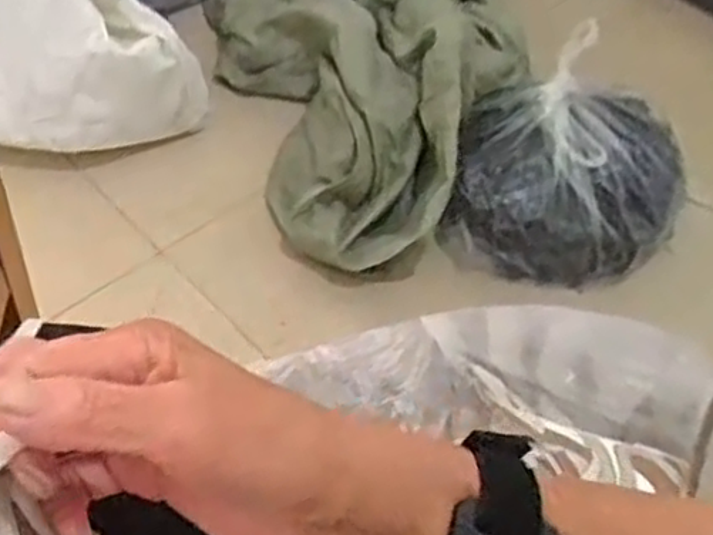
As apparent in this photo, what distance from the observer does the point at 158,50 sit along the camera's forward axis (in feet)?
3.480

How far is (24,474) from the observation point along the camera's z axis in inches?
10.34

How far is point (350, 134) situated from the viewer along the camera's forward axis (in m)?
1.067

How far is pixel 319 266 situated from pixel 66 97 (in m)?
0.361

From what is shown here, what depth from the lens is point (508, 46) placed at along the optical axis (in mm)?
1160

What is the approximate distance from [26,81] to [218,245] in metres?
0.305

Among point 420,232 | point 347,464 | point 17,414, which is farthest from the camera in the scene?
point 420,232

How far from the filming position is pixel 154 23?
1064mm

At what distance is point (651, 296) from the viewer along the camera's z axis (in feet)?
3.683

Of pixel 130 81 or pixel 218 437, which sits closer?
pixel 218 437

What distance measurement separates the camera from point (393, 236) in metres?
1.020

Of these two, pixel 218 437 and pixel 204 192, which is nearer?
pixel 218 437

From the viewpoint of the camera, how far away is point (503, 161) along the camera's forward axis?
1047mm

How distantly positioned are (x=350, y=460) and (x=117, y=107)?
877mm

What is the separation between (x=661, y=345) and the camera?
78.6 cm

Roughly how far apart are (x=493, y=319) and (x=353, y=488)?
1.900ft

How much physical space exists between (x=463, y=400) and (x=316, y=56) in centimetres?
54.3

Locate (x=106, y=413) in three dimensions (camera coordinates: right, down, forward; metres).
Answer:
(-0.071, 0.041, 0.252)

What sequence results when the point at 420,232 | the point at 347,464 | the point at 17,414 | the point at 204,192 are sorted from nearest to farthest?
the point at 17,414 < the point at 347,464 < the point at 420,232 < the point at 204,192

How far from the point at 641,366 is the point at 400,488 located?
554mm

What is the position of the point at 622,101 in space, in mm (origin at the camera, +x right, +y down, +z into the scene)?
(292, -185, 1072)

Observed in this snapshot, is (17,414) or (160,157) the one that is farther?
(160,157)

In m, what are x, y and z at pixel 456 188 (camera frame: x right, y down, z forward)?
(0.108, -0.088, 1.042)
